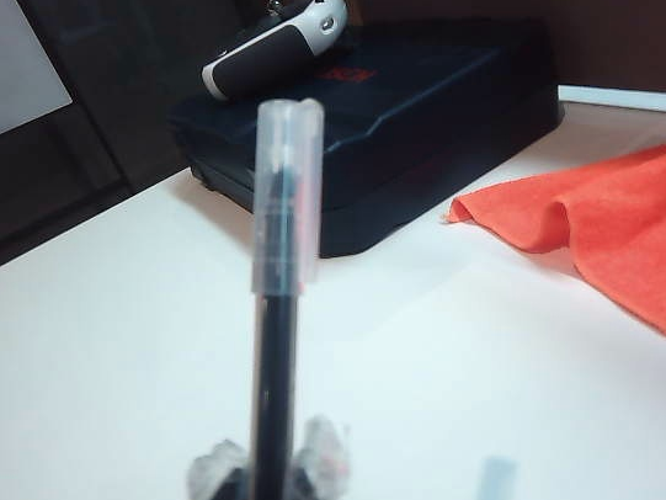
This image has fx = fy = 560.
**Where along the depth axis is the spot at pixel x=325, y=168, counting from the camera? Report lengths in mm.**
404 millimetres

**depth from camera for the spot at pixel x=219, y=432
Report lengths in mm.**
327 millimetres

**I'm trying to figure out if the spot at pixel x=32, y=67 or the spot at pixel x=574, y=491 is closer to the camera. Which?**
The spot at pixel x=574, y=491

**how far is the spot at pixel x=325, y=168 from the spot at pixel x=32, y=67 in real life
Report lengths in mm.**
2021 millimetres

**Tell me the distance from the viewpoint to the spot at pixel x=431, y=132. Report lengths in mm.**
438 millimetres

